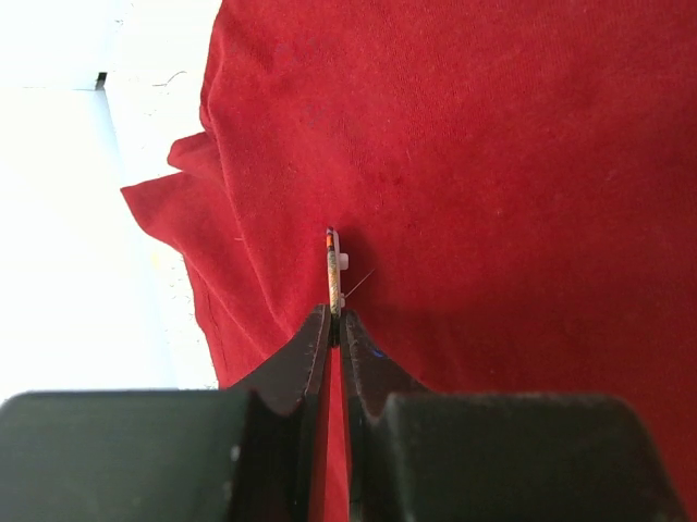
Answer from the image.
Comparing point 399,198 with point 583,384, the nearer to the camera is point 583,384.
The distance from the camera to point 295,82 comes out to 16.5 cm.
From the lens, point 229,162 is about 19.1 cm away.
The photo places point 404,162 at a depth of 13.1 cm.
Out of point 367,156 and point 563,27, closest to the camera is point 563,27.
A string stretched from point 399,198 to point 229,162 would measure 9.1 cm.
The vector from point 367,156 to point 583,384 has a length of 9.1 cm.
Measured point to point, point 404,162 and point 563,27 are 5.3 cm apart.
